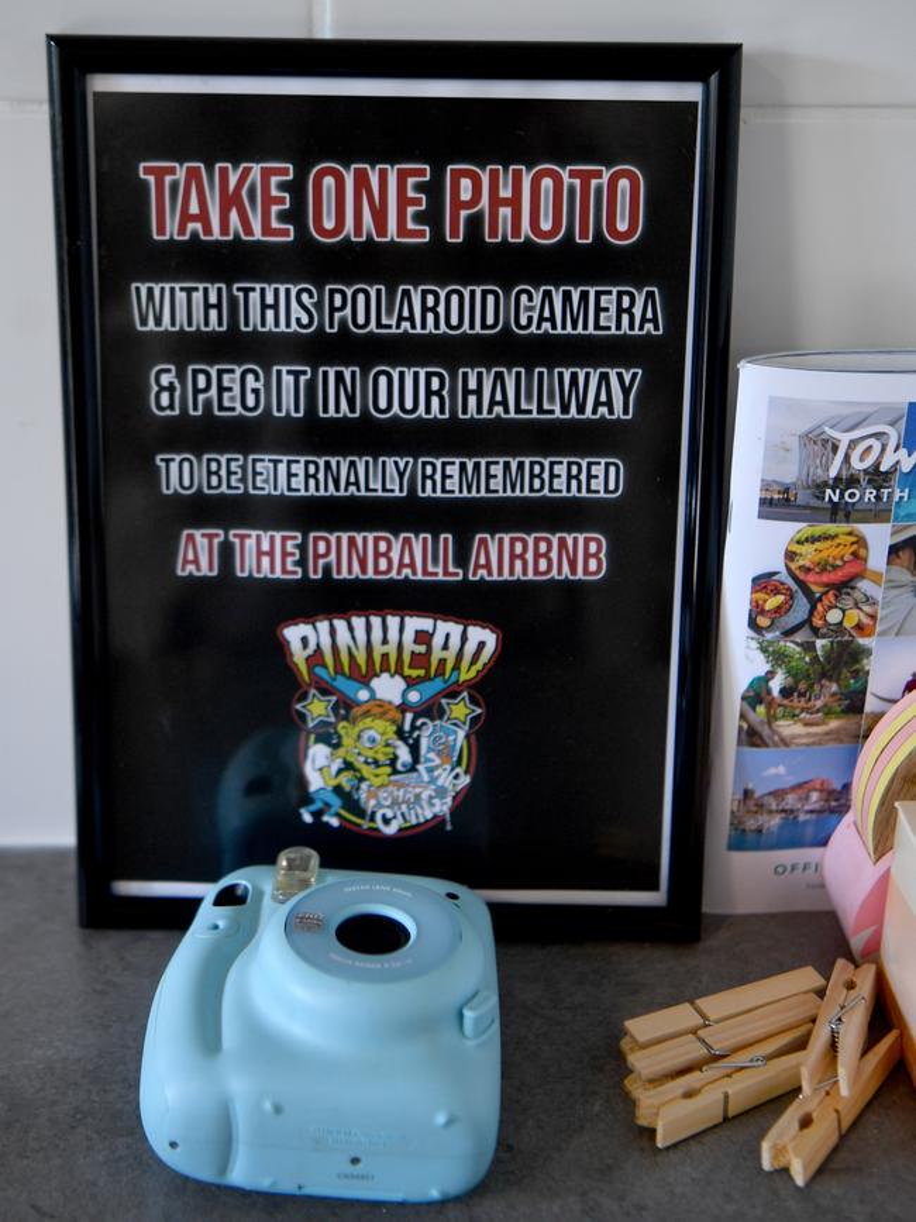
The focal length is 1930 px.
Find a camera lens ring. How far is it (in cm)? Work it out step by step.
Location: (372, 899)
Edges: (283, 926), (461, 929)
Size in the image = √((461 - 283)² + (929 - 926)²) = 178 px
Real size ≈ 5.6 cm
Distance = focal length · real size / size in the image = 1930 · 5.6 / 178 = 60.7 cm
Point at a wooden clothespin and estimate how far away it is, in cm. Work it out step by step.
Location: (719, 1038)
Edges: (630, 1067), (819, 1002)
Size in the image = √((819 - 630)² + (1067 - 1002)²) = 200 px
Real size ≈ 6.4 cm
Distance = focal length · real size / size in the image = 1930 · 6.4 / 200 = 61.8 cm
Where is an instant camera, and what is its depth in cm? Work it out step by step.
Location: (329, 1036)
Edges: (143, 1062), (498, 1014)
Size in the image = √((498 - 143)² + (1062 - 1014)²) = 358 px
Real size ≈ 10.7 cm
Distance = focal length · real size / size in the image = 1930 · 10.7 / 358 = 57.7 cm
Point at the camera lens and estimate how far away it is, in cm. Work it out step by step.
Location: (372, 933)
Edges: (334, 930), (409, 936)
Size in the image = √((409 - 334)² + (936 - 930)²) = 75 px
Real size ≈ 2.4 cm
Distance = focal length · real size / size in the image = 1930 · 2.4 / 75 = 61.8 cm
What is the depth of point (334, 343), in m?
0.649
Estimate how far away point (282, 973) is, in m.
0.586
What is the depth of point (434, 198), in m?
0.637
